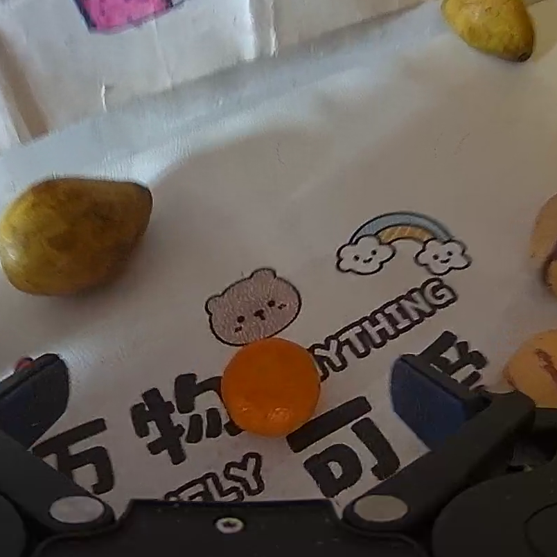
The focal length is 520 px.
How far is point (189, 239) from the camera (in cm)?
24.6
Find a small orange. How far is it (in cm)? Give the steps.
Location: (271, 382)
Edge pixels: (221, 387), (319, 387)
Size in pixels = 319 − 221 = 98 px
Actual size ≈ 3.3 cm
Depth = focal length × actual size / size in pixels = 520 × 3.3 / 98 = 17.5 cm
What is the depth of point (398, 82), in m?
0.300
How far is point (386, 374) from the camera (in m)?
0.184
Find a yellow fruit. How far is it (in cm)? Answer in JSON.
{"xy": [483, 10], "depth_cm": 28.2}
